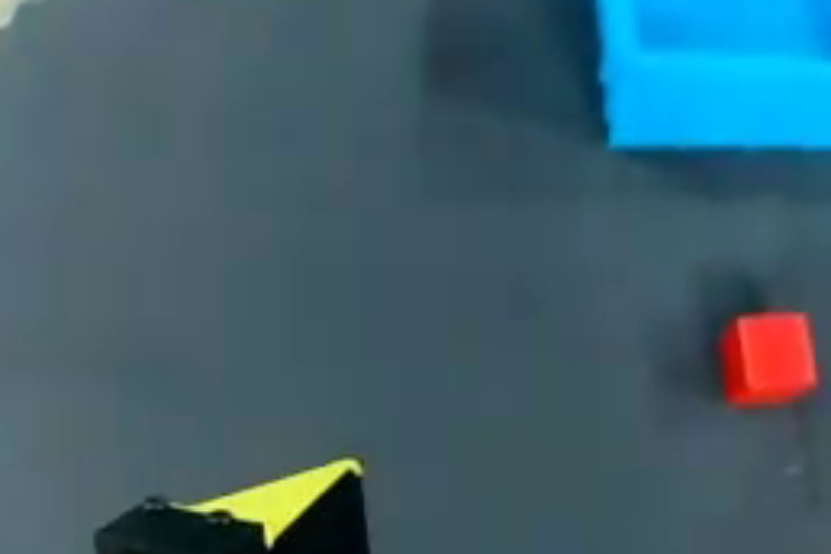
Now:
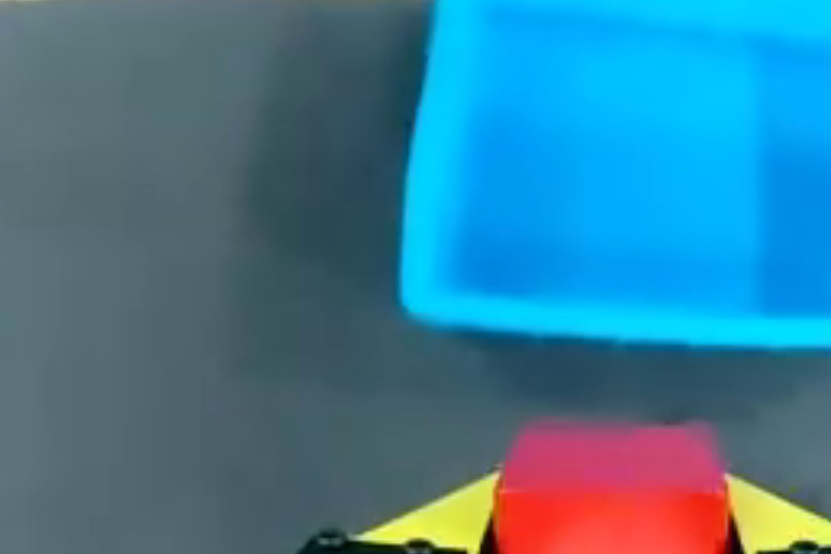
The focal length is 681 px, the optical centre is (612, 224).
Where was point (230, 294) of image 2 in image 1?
[420, 143]
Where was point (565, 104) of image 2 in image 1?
[670, 4]
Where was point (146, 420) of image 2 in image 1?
[340, 251]
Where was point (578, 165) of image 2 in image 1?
[689, 42]
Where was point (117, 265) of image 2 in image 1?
[303, 132]
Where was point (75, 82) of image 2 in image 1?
[240, 8]
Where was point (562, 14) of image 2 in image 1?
out of view
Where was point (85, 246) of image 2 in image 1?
[266, 121]
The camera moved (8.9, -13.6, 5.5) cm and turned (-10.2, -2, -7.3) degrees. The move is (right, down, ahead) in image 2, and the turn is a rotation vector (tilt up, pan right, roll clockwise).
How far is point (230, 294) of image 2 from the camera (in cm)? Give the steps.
Match in image 1: (420, 143)
Lens distortion: too large to triangulate
Depth ≈ 25.5 cm
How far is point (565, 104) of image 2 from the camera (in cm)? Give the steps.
Match in image 1: (670, 4)
Lens distortion: too large to triangulate
Depth ≈ 30.1 cm
